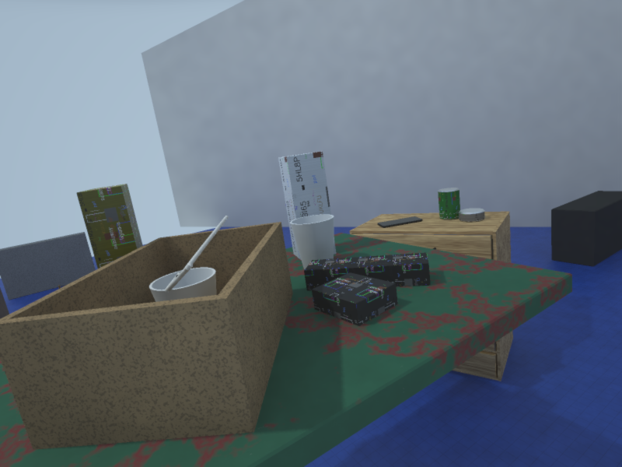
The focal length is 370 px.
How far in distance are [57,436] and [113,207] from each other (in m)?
0.303

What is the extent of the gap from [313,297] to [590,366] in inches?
48.52

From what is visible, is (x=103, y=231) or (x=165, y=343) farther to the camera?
(x=103, y=231)

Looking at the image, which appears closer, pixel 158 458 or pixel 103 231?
pixel 158 458

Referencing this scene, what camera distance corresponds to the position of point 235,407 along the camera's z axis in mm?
301

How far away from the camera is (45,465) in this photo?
0.994ft

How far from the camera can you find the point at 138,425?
31.1cm

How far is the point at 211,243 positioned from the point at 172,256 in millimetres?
68

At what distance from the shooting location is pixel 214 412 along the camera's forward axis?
0.303 m

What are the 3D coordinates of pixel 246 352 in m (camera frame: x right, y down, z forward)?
(-0.055, 0.101, 0.311)

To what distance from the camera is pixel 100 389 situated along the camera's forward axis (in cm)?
30.5

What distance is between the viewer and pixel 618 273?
1.889 m

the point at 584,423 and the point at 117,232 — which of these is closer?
the point at 117,232

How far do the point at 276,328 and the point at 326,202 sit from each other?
0.370m

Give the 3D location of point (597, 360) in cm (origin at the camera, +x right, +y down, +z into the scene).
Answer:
(98.2, 43.6, 125.7)

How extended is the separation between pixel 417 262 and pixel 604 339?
1289mm

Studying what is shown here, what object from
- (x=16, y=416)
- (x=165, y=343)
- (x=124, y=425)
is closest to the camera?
(x=165, y=343)

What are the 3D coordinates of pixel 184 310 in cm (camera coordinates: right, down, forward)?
(-9.8, 5.9, 28.4)

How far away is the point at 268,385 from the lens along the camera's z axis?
365mm

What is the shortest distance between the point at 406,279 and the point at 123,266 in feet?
1.295

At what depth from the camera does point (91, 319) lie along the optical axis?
291 millimetres

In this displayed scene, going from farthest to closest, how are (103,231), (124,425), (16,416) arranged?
(103,231), (16,416), (124,425)

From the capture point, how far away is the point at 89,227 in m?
0.517
